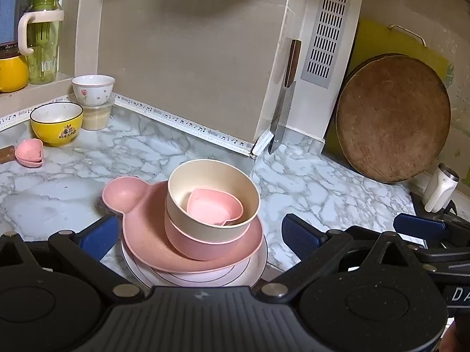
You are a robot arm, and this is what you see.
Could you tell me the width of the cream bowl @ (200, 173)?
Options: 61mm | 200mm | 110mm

110mm

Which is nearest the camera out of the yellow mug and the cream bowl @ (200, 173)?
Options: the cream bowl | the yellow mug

the cream bowl

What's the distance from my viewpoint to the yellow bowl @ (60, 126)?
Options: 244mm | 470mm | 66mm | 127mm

470mm

